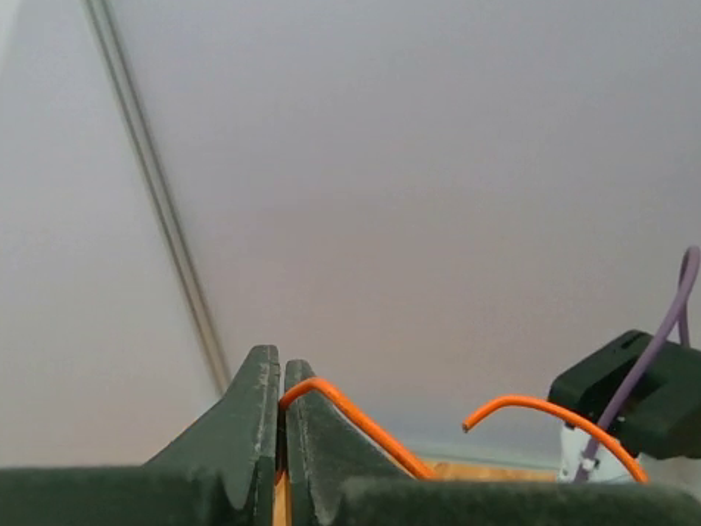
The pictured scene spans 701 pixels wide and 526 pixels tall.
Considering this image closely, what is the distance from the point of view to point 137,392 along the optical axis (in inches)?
39.51

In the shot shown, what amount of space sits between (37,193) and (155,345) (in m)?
0.334

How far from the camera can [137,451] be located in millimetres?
1000

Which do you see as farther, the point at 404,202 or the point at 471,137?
the point at 404,202

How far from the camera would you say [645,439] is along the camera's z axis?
1.407 ft

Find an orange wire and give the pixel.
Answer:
(342, 402)

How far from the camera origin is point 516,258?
2.978ft

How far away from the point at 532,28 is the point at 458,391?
0.548 metres

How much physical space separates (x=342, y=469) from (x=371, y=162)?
84.9 cm

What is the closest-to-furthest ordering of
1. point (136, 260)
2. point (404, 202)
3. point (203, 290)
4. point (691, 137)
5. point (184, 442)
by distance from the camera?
point (184, 442) → point (691, 137) → point (404, 202) → point (136, 260) → point (203, 290)

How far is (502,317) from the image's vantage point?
951mm

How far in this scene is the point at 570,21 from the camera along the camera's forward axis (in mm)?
755

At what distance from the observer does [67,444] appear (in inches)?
34.04

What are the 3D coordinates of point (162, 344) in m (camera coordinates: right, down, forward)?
(-0.325, 0.139, 1.065)

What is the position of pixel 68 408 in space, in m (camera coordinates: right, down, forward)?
(-0.407, 0.210, 0.870)

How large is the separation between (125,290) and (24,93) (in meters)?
0.329

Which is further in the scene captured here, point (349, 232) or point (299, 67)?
point (349, 232)

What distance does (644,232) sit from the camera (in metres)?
0.834
